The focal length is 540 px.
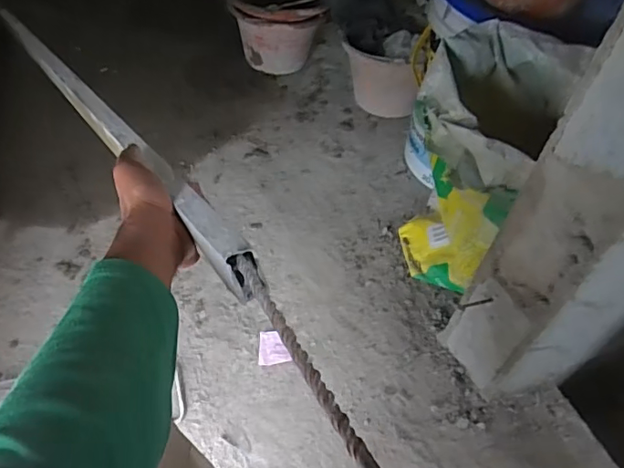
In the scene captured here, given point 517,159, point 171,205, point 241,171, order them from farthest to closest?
1. point 241,171
2. point 517,159
3. point 171,205

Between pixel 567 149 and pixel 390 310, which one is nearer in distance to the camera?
pixel 567 149

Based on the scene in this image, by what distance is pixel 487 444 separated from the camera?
2.634ft

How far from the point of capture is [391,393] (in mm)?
845

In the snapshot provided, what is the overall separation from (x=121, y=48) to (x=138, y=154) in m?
1.025

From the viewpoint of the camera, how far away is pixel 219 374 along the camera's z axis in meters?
0.846

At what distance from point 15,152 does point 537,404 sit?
3.858ft

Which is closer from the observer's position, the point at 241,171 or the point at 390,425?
the point at 390,425

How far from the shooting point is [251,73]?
1400 mm

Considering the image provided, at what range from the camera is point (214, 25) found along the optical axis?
1524 mm

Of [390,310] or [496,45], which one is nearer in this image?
[496,45]

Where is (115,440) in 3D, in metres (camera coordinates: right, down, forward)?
(-0.111, 0.117, 0.292)

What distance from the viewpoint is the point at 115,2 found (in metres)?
1.519

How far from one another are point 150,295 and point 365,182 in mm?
816

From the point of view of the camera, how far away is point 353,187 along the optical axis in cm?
114.8

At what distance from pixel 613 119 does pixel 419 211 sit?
0.571 meters

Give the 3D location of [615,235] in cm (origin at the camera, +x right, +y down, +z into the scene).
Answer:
(30.2, 0.3, 56.2)

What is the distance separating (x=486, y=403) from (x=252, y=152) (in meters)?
0.685

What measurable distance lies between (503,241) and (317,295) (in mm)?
356

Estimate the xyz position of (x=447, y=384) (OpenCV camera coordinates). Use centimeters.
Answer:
(21.3, 23.8, 85.7)

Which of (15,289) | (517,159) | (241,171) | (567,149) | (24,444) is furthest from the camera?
(241,171)

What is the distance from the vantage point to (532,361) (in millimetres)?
809

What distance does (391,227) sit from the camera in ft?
3.536
